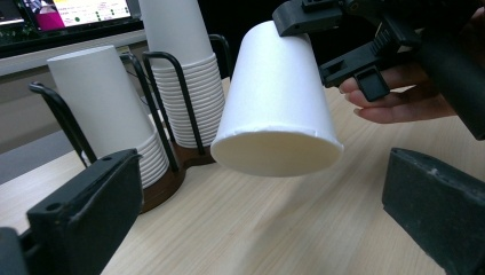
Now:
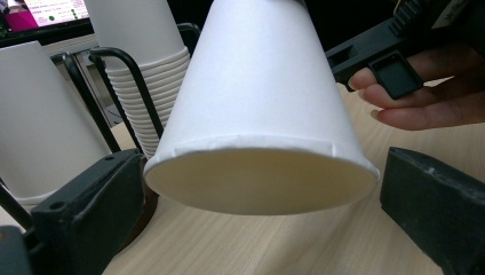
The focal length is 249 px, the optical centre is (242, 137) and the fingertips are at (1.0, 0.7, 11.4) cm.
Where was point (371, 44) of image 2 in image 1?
[357, 59]
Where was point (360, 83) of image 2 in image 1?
[347, 88]
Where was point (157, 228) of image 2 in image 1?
[186, 190]
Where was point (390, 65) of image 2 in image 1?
[369, 76]
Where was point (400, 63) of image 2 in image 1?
[376, 75]
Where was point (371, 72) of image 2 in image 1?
[355, 81]
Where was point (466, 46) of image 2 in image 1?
[419, 66]
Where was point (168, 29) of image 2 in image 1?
[203, 38]
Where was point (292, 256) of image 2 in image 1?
[290, 208]
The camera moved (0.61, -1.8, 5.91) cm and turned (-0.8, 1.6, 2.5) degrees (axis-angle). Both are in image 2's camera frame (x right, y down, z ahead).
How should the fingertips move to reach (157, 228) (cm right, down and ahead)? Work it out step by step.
In image 1: (186, 190)
Lens distortion: small
Corrected for the turn = (186, 190) rotated by (0.8, -1.6, -2.5) degrees = (181, 189)
Disparity in y = 189 − 228 = -39 px
Pixels from centre = 189 − 137 = 52 px
Depth = (focal length × move down − pixels from centre × move ahead) / disparity = (249 × (-1.8) − 52 × 5.91) / (-39) = (-448.2 − 307.32) / (-39) = -755.52 / (-39) = 19.4 cm
Right of the camera = (x − centre x) × depth / focal length = (157 − 242) × 19.4 / 249 = -6.6 cm
Down from the camera = (y − centre y) × depth / focal length = (228 − 137) × 19.4 / 249 = 7.1 cm
From the fingertips = (right, down, depth) − fingertips = (-6.6, 7.1, 19.4) − (1.0, 0.7, 11.4) = (-7.6, 6.4, 8.0) cm
Between the fingers? no
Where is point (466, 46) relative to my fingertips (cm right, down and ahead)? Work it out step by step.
In image 1: (419, 66)
Lens distortion: small
Corrected for the turn = (419, 66) rotated by (0.8, -1.6, -2.5) degrees = (406, 56)
Disparity in x = 406 − 466 = -60 px
Pixels from centre = 406 − 242 = 164 px
Depth = (focal length × move right − pixels from centre × move ahead) / disparity = (249 × 0.61 − 164 × 5.91) / (-60) = (151.89 − 969.24) / (-60) = -817.35 / (-60) = 13.6 cm
Right of the camera = (x − centre x) × depth / focal length = (466 − 242) × 13.6 / 249 = 12.2 cm
Down from the camera = (y − centre y) × depth / focal length = (46 − 137) × 13.6 / 249 = -5.0 cm
From the fingertips = (right, down, depth) − fingertips = (12.2, -5.0, 13.6) − (1.0, 0.7, 11.4) = (11.2, -5.7, 2.2) cm
Between the fingers? no
